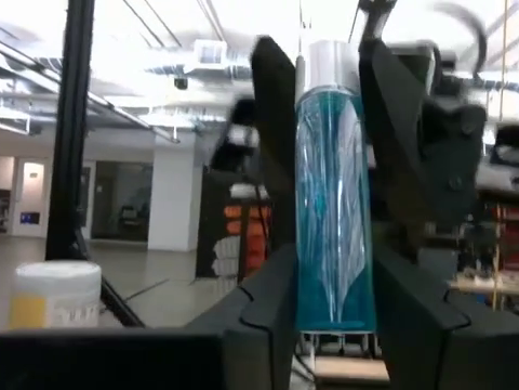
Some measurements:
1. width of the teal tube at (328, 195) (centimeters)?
Around 2.0 cm.
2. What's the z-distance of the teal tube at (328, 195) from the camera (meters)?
Around 0.095 m.
